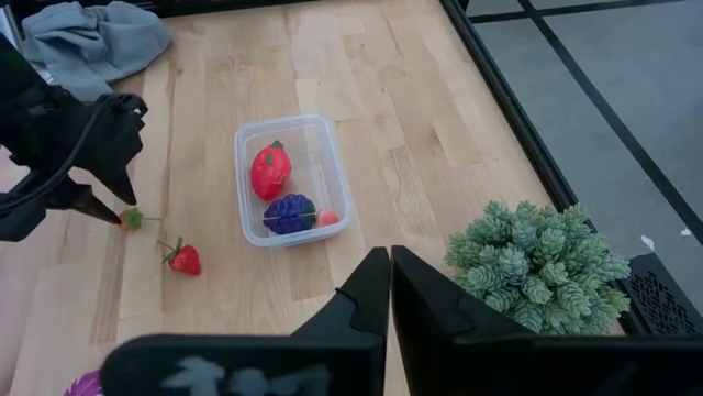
Q1. Need depth of the spot at <110, 348> from the camera.
A: 0.37 m
B: 0.17 m
C: 0.25 m
A1. A

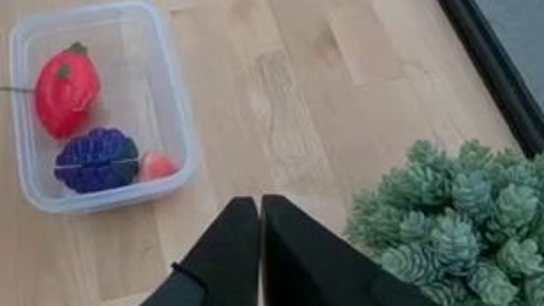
Q2. Need depth of the spot at <373, 115> from the camera.
A: 0.49 m
B: 0.28 m
A2. A

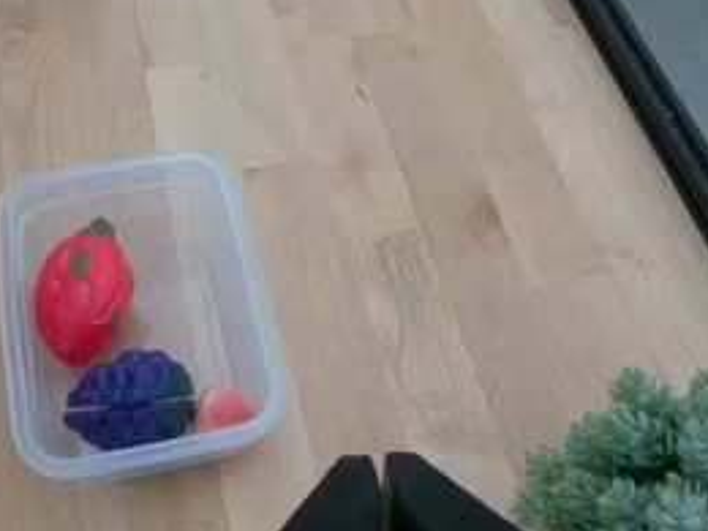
Q3. Need depth of the spot at <491, 31> from the camera.
A: 0.32 m
B: 1.20 m
C: 0.17 m
D: 0.62 m
A3. D

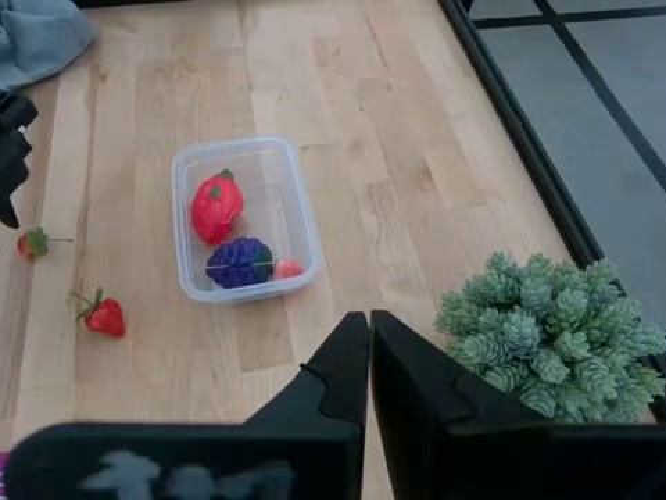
Q4. Need depth of the spot at <253, 389> from the camera.
A: 0.08 m
B: 0.18 m
C: 0.83 m
D: 0.38 m
A4. D

